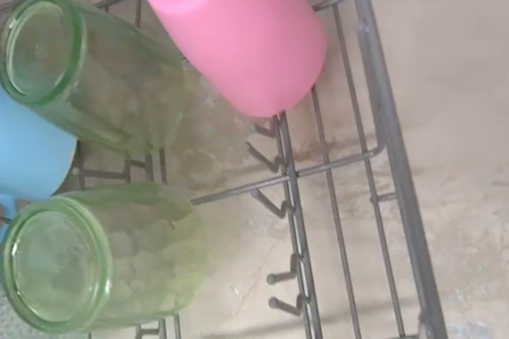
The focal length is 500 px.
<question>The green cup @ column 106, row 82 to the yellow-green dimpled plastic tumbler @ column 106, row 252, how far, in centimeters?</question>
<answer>10.5</answer>
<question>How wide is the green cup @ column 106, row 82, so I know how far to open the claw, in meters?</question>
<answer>0.070</answer>
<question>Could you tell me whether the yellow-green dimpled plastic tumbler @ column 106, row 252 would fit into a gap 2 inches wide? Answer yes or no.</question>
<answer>no</answer>
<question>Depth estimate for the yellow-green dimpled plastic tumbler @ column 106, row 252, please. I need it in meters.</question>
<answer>0.238</answer>
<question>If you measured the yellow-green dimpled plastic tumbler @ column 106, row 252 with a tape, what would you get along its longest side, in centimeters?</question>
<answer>11.0</answer>
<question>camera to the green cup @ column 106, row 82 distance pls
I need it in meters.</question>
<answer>0.288</answer>
